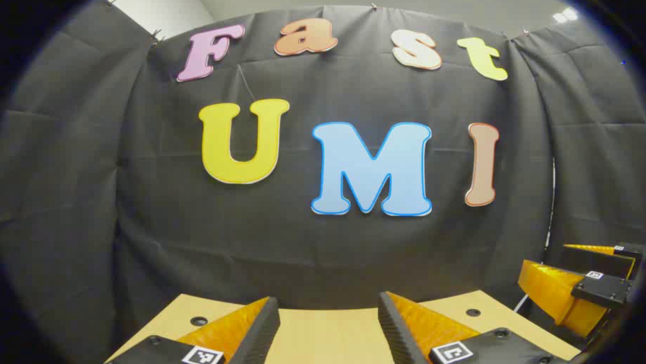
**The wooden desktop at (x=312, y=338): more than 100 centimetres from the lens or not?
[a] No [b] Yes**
a

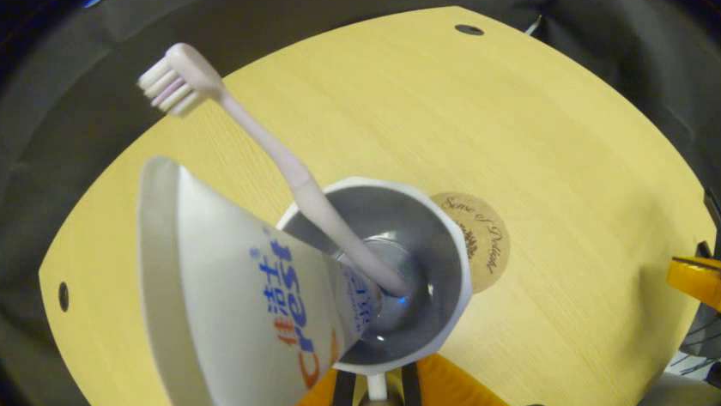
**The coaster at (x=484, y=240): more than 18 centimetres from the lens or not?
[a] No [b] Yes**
b

